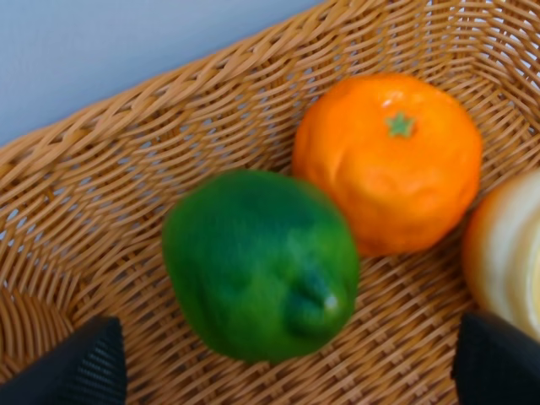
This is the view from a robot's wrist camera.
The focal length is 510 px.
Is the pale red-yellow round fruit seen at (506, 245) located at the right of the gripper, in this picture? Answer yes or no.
yes
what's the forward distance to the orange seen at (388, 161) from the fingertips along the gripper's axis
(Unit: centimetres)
6.1 cm
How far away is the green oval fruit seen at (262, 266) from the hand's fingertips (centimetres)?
2.1 cm
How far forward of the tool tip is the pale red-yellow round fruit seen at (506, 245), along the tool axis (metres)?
0.050 m
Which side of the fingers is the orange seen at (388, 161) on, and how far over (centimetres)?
right 3.5 cm
